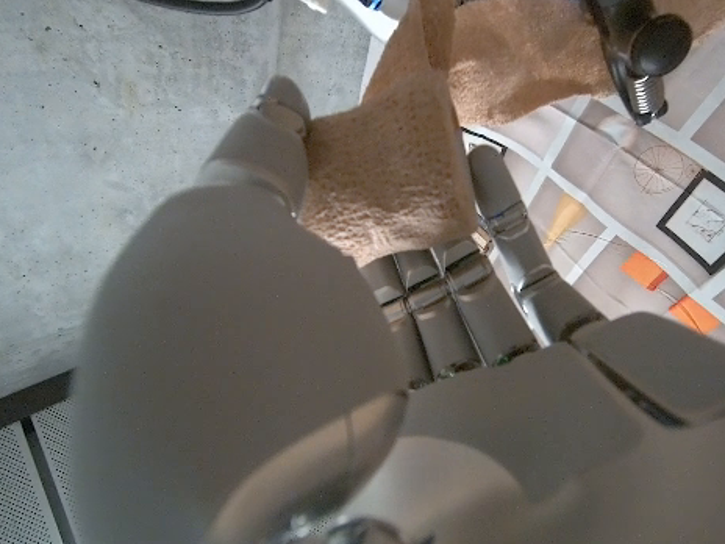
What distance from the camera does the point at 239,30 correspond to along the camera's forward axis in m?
0.796

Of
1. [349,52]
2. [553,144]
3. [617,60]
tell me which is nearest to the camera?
[617,60]

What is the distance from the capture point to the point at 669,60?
14.6 centimetres

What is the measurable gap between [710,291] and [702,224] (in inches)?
3.82

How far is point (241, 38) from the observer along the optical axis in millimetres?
809

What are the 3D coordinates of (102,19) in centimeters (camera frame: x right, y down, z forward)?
(-43.3, -39.2, 66.4)

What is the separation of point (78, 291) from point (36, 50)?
0.562 metres

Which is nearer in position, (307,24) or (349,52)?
(307,24)

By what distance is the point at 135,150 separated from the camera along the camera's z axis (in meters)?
0.845

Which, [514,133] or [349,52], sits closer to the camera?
[514,133]

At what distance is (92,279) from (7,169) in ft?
1.099

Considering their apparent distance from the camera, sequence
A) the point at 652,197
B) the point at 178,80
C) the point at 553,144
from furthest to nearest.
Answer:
the point at 178,80 → the point at 553,144 → the point at 652,197

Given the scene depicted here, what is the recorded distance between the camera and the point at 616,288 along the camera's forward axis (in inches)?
22.54

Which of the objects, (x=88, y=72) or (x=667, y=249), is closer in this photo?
(x=667, y=249)

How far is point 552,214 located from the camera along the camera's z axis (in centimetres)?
63.0

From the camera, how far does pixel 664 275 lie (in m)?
0.513

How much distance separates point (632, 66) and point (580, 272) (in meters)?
0.546

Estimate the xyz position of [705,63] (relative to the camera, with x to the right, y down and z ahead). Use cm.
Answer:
(46.3, -26.0, 41.7)

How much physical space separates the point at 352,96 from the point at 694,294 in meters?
0.988

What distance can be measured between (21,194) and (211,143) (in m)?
0.364

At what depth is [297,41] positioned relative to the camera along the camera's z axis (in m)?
0.887

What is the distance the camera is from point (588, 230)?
0.581 meters

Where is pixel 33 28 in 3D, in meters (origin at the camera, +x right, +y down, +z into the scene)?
(-0.505, -0.347, 0.626)
